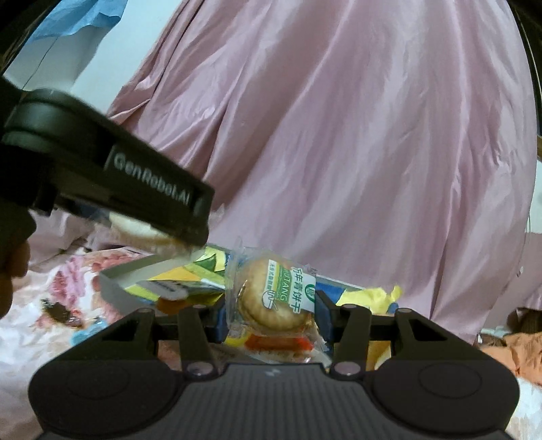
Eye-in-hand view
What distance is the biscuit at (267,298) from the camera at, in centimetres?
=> About 12.3 cm from the camera.
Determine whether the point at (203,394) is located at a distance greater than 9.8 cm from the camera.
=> no
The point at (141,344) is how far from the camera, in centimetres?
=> Maybe 6.2 cm.
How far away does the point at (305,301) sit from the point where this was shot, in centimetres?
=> Roughly 13.0 cm from the viewpoint.
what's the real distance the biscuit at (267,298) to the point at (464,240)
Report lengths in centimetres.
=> Best guess: 53.3 cm.
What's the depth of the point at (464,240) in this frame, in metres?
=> I'd estimate 0.441 m.
